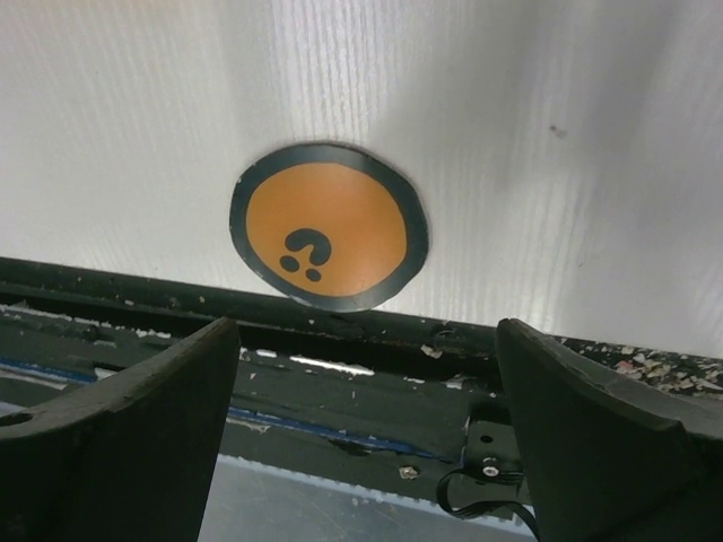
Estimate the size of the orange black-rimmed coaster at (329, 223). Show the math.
True size ≈ 8.3 cm
Edge pixels: (243, 174), (413, 276)
Size in pixels = √((413 − 243)² + (276 − 174)²) = 198 px
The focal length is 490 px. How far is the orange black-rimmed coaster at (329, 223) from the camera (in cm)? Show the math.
Depth = focal length × true size / size in pixels = 490 × 8.3 / 198 = 20.5 cm
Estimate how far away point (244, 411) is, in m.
0.312
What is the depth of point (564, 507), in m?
0.098
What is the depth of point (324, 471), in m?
0.324
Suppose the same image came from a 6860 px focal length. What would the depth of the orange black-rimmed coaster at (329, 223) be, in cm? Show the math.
Depth = focal length × true size / size in pixels = 6860 × 8.3 / 198 = 287.6 cm
